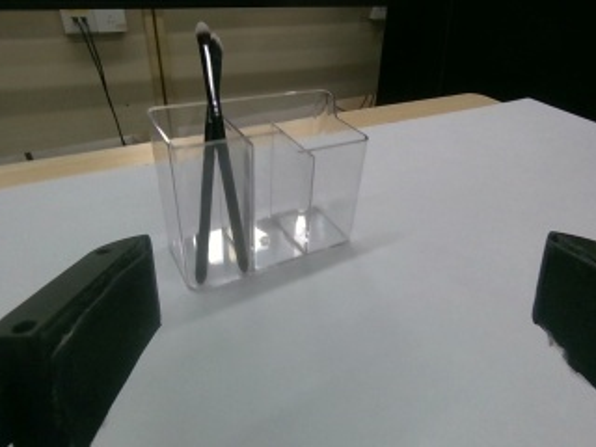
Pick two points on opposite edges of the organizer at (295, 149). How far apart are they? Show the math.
True span ≈ 11.4 cm
Opposite edges: (254, 98), (273, 264)
Span in the image = √((273 - 254)² + (264 - 98)²) = 167 px
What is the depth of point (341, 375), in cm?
21.7
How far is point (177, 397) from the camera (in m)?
0.201
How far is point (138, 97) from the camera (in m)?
1.390
